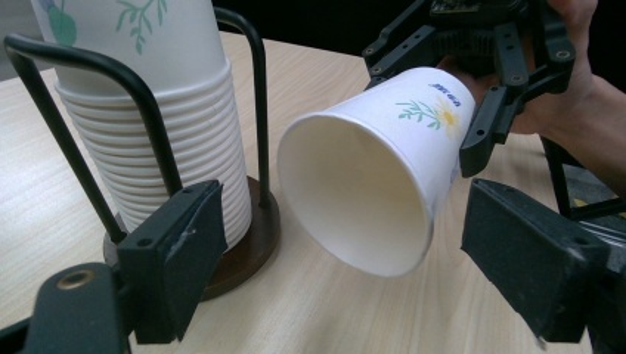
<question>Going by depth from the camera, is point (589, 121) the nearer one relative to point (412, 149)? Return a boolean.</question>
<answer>False</answer>
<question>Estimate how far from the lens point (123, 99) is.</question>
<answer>~11.8 centimeters.</answer>
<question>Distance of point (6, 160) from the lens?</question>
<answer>~26.5 centimeters.</answer>
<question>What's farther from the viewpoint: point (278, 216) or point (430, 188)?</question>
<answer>Point (278, 216).</answer>
